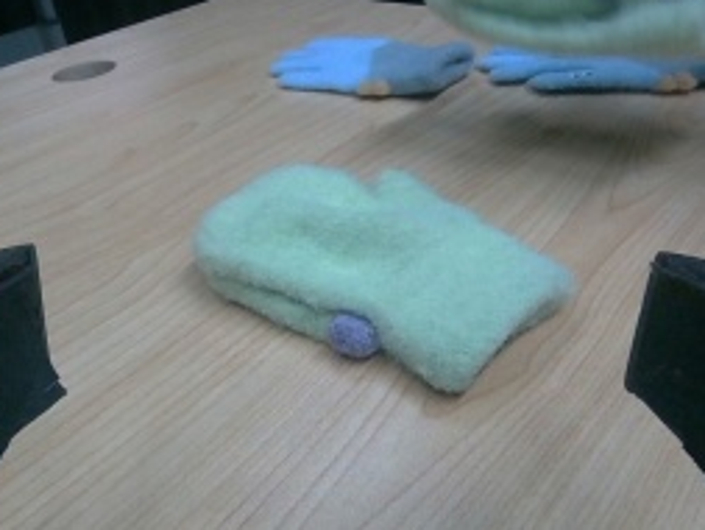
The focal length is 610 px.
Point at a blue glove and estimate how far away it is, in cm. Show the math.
Pixel: (360, 65)
Opposite edges: (271, 66), (469, 66)
Span in pixels = 469 - 271 = 198 px
True span ~ 12.8 cm
Depth = focal length * true span / span in pixels = 610 * 12.8 / 198 = 39.4 cm
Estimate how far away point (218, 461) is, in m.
0.158
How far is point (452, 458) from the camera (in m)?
0.151
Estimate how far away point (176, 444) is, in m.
0.163
